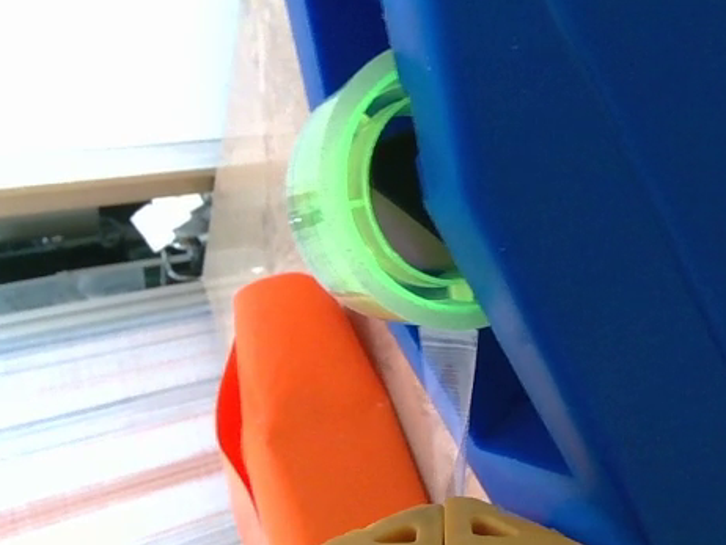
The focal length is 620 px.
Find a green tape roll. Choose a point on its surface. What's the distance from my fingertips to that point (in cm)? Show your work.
Where the fingertips would meet: at (448, 528), depth ≈ 9.4 cm
Green tape roll: at (344, 247), depth ≈ 8.3 cm
Ahead = object depth − fingertip depth = 8.3 − 9.4 = -1.1 cm
Right of the fingertips ≈ -1.4 cm
Down from the fingertips ≈ -4.2 cm
Straight-line distance = √(ahead² + right² + down²) = √((-1.1)² + (-1.4)² + (-4.2)²) = 4.6 cm
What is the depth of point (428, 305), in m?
0.09
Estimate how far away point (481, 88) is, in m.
0.07
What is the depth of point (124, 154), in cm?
63.0
